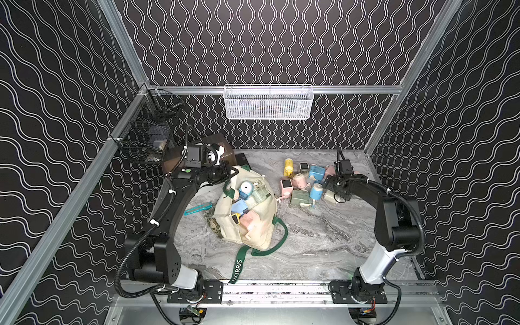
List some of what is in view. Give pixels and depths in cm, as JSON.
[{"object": "white wire basket", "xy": [297, 104], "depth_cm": 88.3}, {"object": "teal utility knife", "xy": [209, 205], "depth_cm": 98.1}]
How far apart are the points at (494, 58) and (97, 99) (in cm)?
120.8
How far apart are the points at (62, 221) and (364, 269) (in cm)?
87.8
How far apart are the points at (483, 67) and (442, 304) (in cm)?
81.0
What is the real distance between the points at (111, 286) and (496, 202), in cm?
126.0
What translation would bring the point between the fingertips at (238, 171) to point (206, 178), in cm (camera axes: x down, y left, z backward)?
2.1, 9.2, 13.3
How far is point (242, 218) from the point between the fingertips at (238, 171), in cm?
22.4
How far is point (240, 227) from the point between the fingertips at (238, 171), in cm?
25.9
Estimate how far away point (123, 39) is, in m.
0.77
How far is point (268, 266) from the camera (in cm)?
82.2
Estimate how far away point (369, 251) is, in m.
0.86
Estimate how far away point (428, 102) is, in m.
0.81
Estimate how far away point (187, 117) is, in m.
1.10
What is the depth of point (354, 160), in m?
1.19
